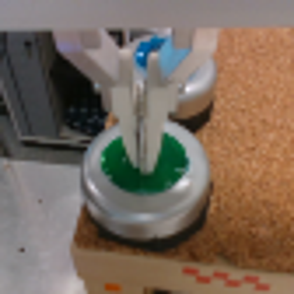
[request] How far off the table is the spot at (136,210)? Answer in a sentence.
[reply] It's 31 millimeters up.
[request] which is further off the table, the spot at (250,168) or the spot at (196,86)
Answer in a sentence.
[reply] The spot at (196,86) is higher.
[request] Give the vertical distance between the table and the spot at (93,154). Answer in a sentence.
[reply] Its height is 36 millimeters.
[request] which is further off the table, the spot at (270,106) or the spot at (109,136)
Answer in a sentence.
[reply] It's the spot at (109,136).
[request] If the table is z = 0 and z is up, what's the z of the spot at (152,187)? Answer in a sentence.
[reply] It's 37 millimeters up.
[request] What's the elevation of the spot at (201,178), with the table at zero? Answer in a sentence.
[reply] Its height is 33 millimeters.
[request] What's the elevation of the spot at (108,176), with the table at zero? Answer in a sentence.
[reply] It's 37 millimeters up.
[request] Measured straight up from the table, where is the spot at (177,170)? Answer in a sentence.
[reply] Its height is 38 millimeters.
